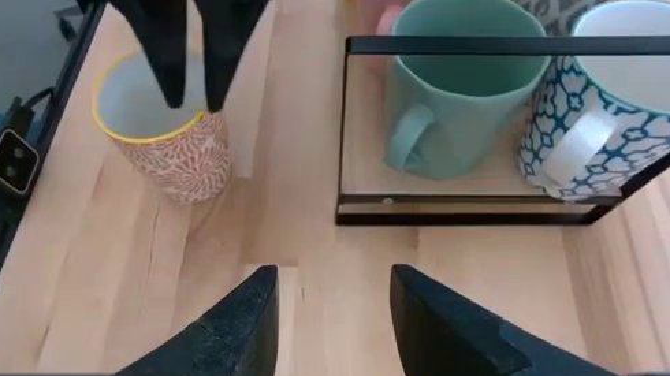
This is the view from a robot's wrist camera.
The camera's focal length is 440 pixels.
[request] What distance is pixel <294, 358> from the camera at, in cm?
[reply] 30.7 centimetres.
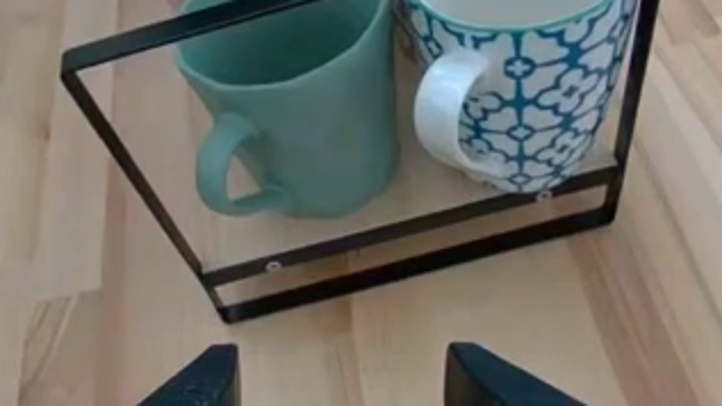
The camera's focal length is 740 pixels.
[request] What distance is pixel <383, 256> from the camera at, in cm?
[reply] 37.1 centimetres.
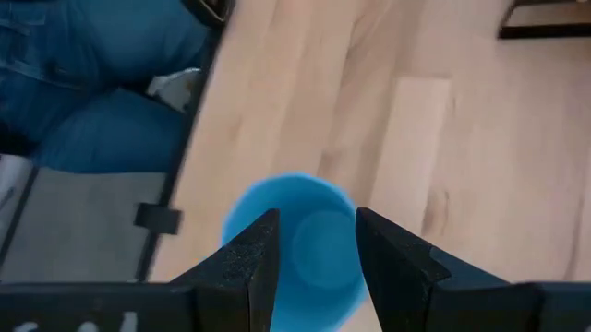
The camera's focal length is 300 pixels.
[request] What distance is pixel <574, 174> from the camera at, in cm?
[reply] 20.0 centimetres.
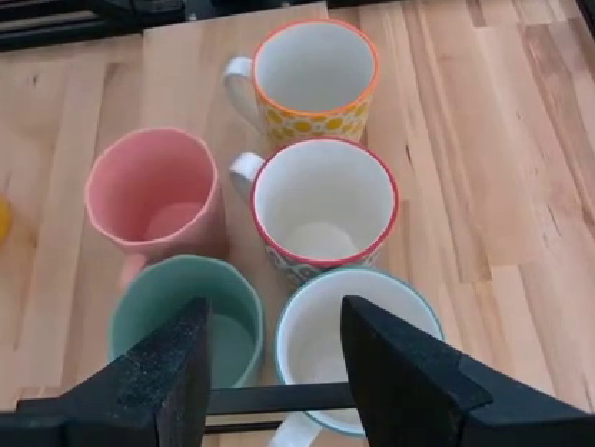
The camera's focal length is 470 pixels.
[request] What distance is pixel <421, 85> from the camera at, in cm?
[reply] 49.9 centimetres.
